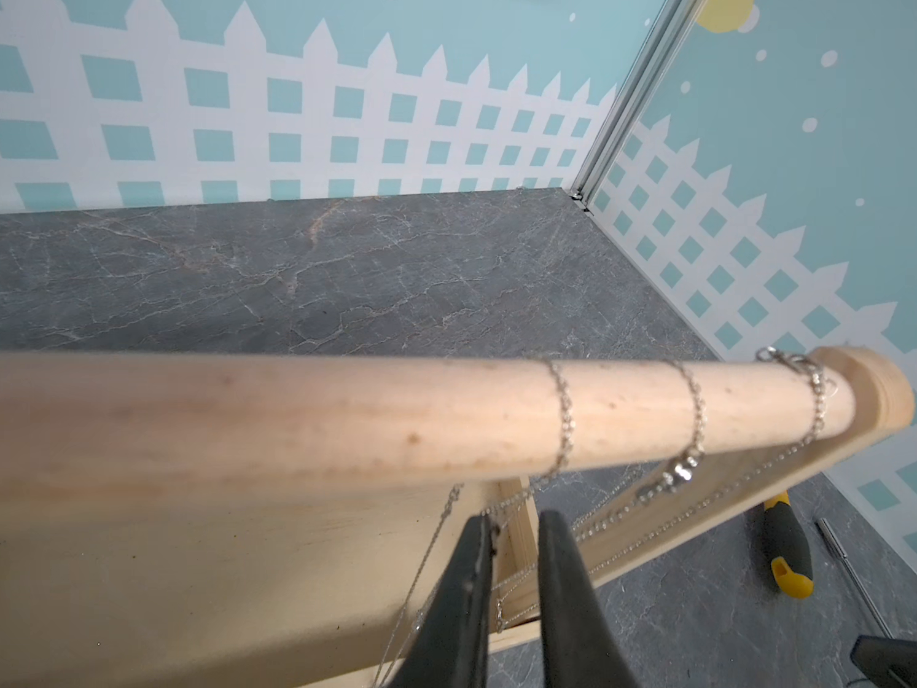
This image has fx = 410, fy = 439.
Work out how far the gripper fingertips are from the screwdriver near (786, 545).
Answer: The fingertips are 379 millimeters from the screwdriver near (786, 545).
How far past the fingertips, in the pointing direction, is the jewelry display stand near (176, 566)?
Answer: It's 76 millimeters.
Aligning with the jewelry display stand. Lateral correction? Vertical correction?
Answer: I'd say 176 millimeters left and 126 millimeters down.
